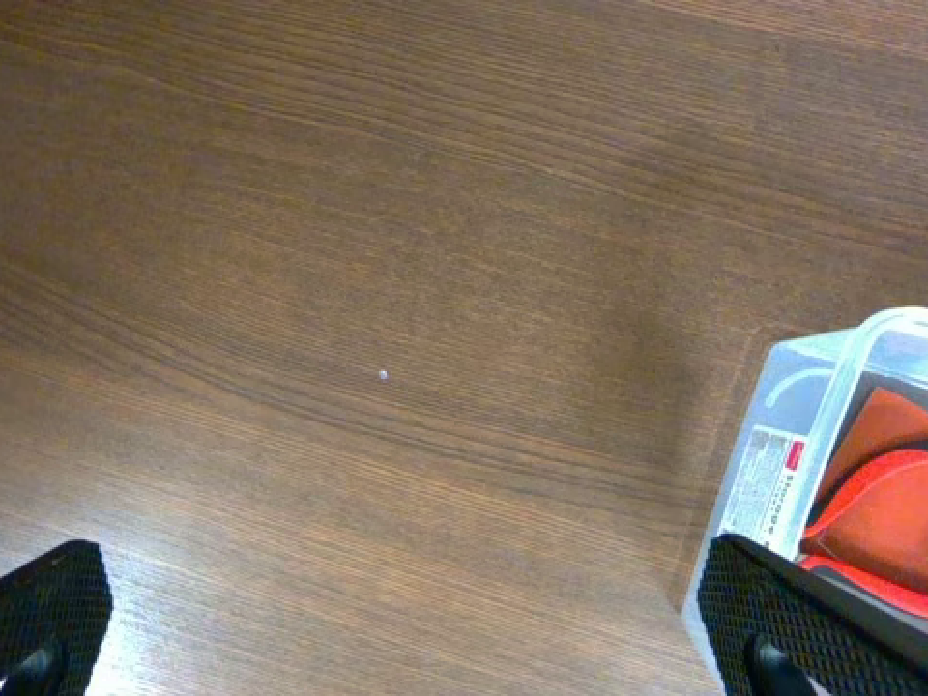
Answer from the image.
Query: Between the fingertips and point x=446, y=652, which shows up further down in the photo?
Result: point x=446, y=652
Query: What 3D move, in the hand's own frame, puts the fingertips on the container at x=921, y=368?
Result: 258 millimetres to the right, then 74 millimetres down, then 207 millimetres forward
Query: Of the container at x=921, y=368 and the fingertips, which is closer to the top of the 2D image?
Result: the container at x=921, y=368
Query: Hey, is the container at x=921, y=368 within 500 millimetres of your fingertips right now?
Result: yep
